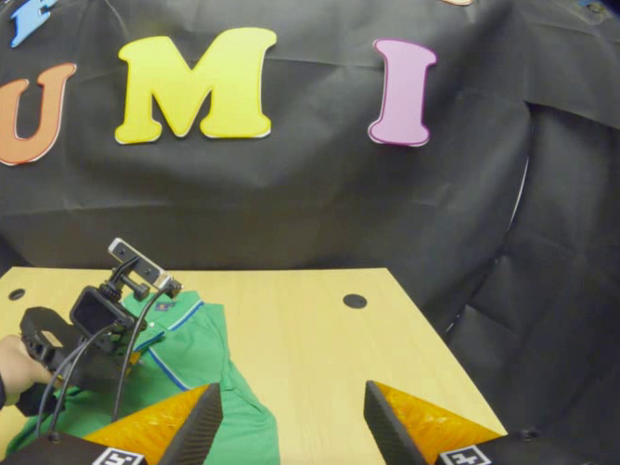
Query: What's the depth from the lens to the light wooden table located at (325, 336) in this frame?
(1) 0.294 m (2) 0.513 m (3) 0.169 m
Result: 2
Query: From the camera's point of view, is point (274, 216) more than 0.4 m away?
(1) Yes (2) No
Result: 1
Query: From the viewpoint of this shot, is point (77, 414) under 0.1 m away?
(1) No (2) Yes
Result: 1
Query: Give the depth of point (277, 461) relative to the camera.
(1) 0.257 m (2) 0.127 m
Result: 1
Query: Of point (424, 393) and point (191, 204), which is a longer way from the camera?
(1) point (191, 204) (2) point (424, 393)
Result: 1
